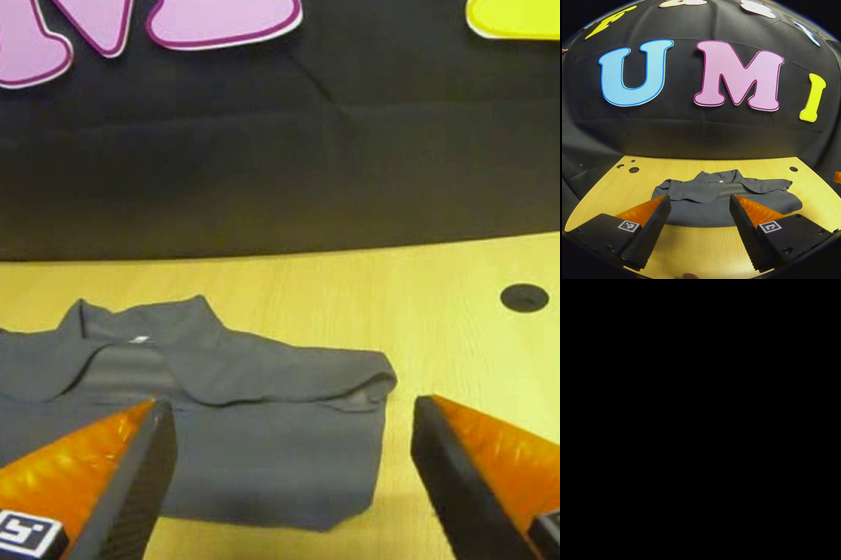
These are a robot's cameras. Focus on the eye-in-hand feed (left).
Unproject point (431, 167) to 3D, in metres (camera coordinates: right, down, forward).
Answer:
(0.169, -0.138, 0.513)

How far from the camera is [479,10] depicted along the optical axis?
0.362m

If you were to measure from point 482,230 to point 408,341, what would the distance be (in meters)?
0.214

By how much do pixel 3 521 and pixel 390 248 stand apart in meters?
0.582

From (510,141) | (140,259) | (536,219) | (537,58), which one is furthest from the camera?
(140,259)

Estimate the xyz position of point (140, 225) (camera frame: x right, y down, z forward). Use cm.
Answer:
(-18.5, -7.8, 62.6)

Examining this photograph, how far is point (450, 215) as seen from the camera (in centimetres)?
56.5

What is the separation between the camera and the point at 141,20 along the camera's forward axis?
0.396 meters

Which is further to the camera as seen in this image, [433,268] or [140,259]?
[140,259]

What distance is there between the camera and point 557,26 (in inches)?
14.16

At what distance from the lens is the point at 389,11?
377 millimetres

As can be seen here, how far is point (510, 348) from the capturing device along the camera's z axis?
43.4 centimetres

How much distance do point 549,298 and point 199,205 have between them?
42.6cm

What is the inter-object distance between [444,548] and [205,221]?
0.489 m

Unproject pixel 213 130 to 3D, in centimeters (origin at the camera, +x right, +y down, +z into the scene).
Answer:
(-7.2, -17.9, 49.7)

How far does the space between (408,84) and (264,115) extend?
15.2 cm

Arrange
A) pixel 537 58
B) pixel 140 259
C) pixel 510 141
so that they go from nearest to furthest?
pixel 537 58 → pixel 510 141 → pixel 140 259

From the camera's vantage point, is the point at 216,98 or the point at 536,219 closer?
the point at 216,98

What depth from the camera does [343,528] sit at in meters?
0.311

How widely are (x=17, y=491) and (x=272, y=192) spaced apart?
0.500 meters

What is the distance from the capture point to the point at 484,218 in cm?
56.4

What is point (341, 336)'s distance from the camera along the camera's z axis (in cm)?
50.2
